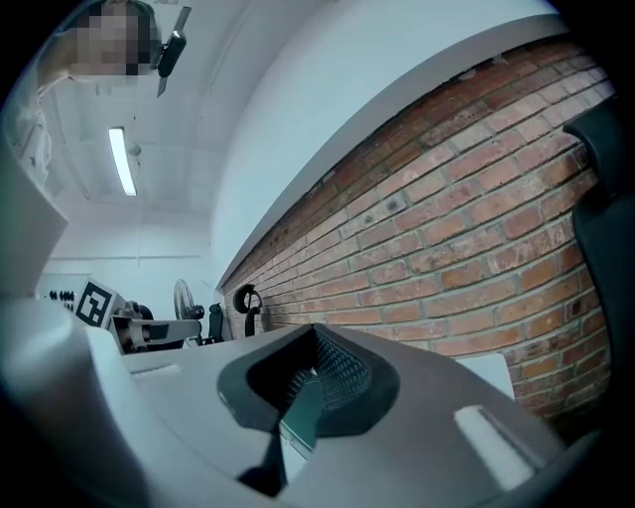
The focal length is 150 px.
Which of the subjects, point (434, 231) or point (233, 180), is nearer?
point (434, 231)

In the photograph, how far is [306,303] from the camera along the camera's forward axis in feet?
2.174

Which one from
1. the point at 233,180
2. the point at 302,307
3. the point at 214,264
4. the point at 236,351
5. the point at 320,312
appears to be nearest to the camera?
the point at 236,351

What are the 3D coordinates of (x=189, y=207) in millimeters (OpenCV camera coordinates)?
(-2602, -875, 2370)

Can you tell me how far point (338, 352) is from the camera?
7.6cm

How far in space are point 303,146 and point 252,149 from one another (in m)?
0.633

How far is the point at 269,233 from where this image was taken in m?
0.922

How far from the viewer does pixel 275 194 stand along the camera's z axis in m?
0.584

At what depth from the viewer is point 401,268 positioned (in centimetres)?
37.4

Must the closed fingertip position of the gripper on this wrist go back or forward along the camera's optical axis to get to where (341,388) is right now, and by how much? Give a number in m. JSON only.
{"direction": "back", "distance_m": 0.038}

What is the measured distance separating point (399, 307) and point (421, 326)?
3.14 inches

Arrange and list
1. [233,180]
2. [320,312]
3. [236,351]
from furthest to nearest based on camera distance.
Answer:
[233,180], [320,312], [236,351]

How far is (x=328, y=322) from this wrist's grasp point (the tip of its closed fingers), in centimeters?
51.2

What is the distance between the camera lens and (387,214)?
1.313ft

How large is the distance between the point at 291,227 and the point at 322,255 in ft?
0.856

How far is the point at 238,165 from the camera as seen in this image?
1073mm

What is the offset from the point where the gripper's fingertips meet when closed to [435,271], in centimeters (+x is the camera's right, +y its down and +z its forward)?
(28.8, -0.5, 20.5)

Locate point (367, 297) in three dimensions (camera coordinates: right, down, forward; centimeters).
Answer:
(15.0, 14.2, 44.7)

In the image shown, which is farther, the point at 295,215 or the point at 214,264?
the point at 214,264

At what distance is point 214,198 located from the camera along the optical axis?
217.0 centimetres

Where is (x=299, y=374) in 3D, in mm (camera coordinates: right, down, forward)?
(-14, 82, 83)

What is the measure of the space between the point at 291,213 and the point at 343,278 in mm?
430

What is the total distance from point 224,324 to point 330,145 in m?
2.837

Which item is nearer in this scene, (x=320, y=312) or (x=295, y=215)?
(x=320, y=312)

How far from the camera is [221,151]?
161.9cm

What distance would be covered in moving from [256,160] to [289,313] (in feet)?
2.937

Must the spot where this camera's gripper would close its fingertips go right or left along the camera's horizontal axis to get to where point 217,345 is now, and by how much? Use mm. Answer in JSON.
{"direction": "left", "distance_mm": 51}
